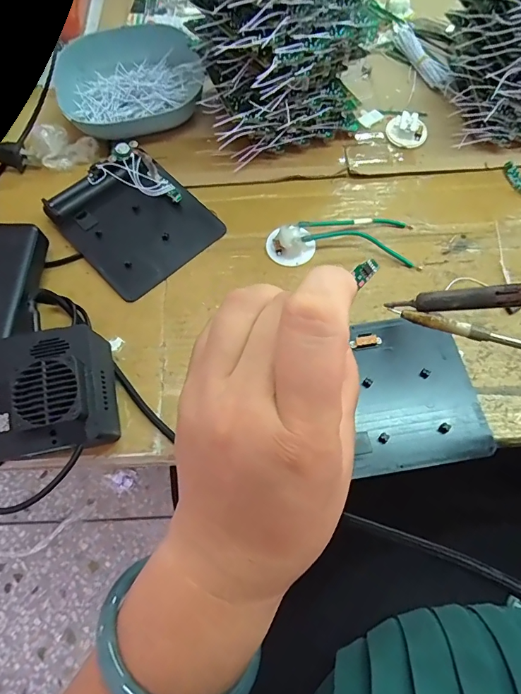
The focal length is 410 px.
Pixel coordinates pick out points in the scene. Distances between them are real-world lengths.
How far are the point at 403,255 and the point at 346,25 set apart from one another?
0.191 metres

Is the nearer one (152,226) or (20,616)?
(152,226)

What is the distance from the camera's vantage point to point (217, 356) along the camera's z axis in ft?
0.466

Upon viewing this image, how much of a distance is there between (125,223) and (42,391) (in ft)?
0.589

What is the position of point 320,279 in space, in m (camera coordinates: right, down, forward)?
(0.018, -0.021, 0.126)

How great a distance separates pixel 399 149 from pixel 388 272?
0.143 m

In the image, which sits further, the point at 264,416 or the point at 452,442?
the point at 452,442

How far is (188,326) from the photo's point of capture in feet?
1.079

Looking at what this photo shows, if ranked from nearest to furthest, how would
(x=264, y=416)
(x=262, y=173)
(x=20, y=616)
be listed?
(x=264, y=416) < (x=262, y=173) < (x=20, y=616)

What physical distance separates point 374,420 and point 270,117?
0.278 m

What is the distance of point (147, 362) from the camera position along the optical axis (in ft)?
1.036

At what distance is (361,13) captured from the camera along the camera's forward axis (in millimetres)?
330

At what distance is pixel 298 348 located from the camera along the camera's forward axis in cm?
11.7

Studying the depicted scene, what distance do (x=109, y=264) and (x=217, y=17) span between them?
0.216 m

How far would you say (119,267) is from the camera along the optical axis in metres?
0.348

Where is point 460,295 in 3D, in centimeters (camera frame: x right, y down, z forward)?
(7.7, -2.0, 15.9)

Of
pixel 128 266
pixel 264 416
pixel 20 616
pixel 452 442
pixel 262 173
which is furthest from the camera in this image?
pixel 20 616

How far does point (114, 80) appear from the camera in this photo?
0.406 m

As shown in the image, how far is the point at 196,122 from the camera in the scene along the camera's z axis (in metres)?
0.409

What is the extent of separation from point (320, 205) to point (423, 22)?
11.18 inches

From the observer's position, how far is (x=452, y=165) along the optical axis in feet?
1.294

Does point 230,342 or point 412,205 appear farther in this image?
point 412,205

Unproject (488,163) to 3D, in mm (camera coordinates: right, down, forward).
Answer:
(220, -177, 396)
